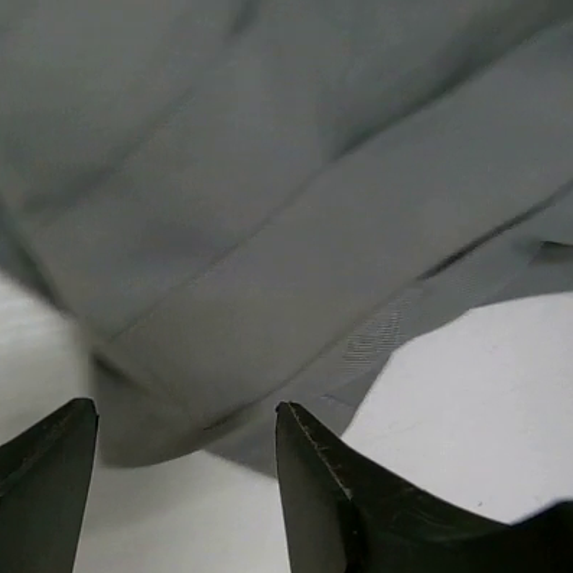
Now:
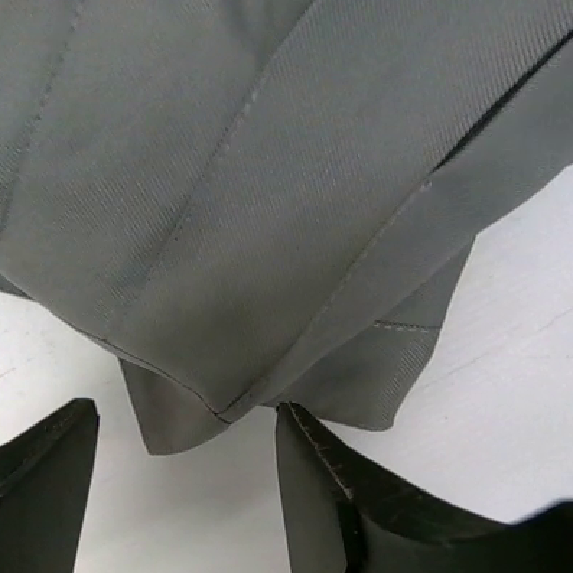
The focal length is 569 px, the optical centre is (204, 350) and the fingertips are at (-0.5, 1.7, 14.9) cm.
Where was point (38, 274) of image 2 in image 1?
[77, 263]
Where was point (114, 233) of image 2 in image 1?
[166, 247]
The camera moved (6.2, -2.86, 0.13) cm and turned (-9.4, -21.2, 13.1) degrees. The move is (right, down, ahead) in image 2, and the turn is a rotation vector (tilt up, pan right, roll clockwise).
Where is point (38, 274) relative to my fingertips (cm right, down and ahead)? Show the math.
Same point in image 1: (77, 263)
Lens distortion: small
Without the rotation = (77, 263) rotated by (9.4, 21.2, -13.1) degrees = (260, 174)
Shift in x = 260 - 38 = 222 px
Pixels from centre = 260 - 204 = 56 px
Depth = (focal length · move right - pixels from centre · move ahead) / shift = (569 · 6.2 - 56 · 0.13) / 222 = (3527.8 - 7.28) / 222 = 3520.52 / 222 = 15.9 cm
Right of the camera = (x - centre x) · depth / focal length = (38 - 204) · 15.9 / 569 = -4.6 cm
Down from the camera = (y - centre y) · depth / focal length = (274 - 350) · 15.9 / 569 = -2.1 cm
Offset = (right, down, depth) - fingertips = (-4.6, -2.1, 15.9) - (-0.5, 1.7, 14.9) = (-4.1, -3.8, 1.0) cm
If I closed now, would that point be between the fingertips? no
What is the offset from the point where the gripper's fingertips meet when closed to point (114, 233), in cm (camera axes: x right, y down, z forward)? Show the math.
Same point in image 1: (166, 247)
Lens distortion: small
Without the rotation = (166, 247) rotated by (9.4, 21.2, -13.1) degrees = (347, 128)
Shift in x = 347 - 114 = 233 px
Pixels from centre = 347 - 204 = 143 px
Depth = (focal length · move right - pixels from centre · move ahead) / shift = (569 · 6.2 - 143 · 0.13) / 233 = (3527.8 - 18.59) / 233 = 3509.21 / 233 = 15.1 cm
Right of the camera = (x - centre x) · depth / focal length = (114 - 204) · 15.1 / 569 = -2.4 cm
Down from the camera = (y - centre y) · depth / focal length = (233 - 350) · 15.1 / 569 = -3.1 cm
Offset = (right, down, depth) - fingertips = (-2.4, -3.1, 15.1) - (-0.5, 1.7, 14.9) = (-1.9, -4.8, 0.2) cm
If I closed now, would that point be between the fingertips? no
